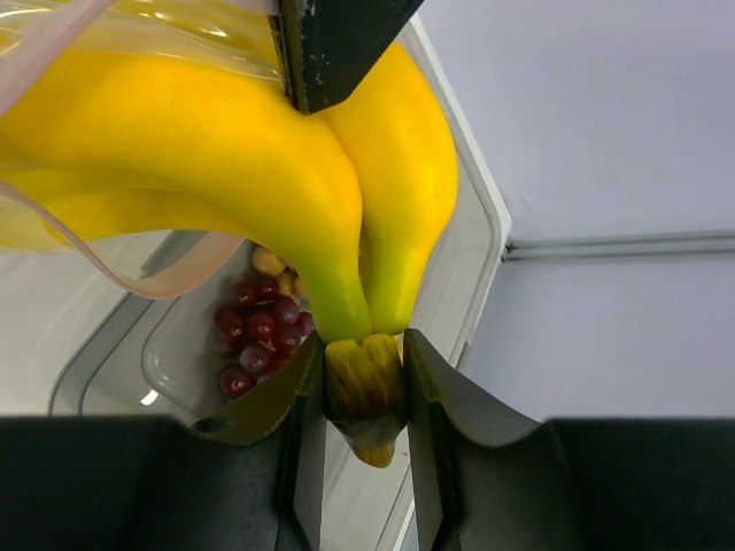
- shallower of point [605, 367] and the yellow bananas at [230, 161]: yellow bananas at [230, 161]
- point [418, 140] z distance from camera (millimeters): 119
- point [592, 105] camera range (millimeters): 586
